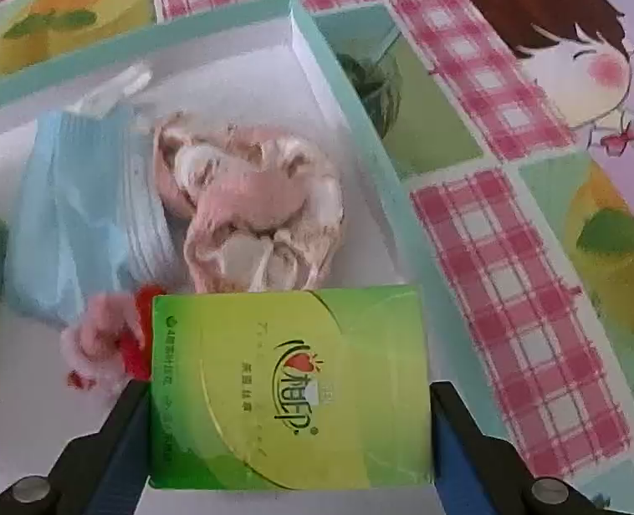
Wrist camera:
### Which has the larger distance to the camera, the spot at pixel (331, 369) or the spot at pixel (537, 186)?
the spot at pixel (537, 186)

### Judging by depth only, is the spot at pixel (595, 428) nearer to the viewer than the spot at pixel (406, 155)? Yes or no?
yes

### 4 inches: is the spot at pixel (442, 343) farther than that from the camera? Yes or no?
yes

